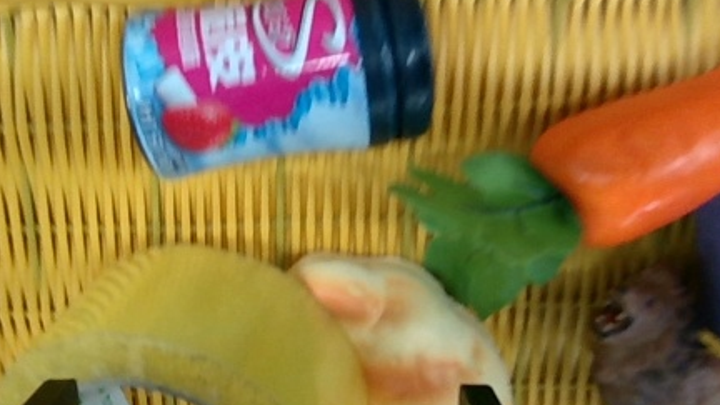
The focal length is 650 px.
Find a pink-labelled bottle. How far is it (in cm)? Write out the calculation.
Position in the image: (280, 79)
Edges: (127, 100), (430, 50)
Size in the image = √((430 − 127)² + (100 − 50)²) = 307 px
True size ≈ 7.8 cm
Depth = focal length × true size / size in the image = 650 × 7.8 / 307 = 16.5 cm
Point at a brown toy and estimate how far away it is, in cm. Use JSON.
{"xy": [689, 404], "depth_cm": 20.9}
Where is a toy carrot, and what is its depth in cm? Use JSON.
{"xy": [695, 145], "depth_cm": 17.9}
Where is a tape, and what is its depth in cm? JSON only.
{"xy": [195, 379], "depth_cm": 16.8}
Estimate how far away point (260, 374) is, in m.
0.172
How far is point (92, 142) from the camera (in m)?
0.218
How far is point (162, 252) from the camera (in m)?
0.216
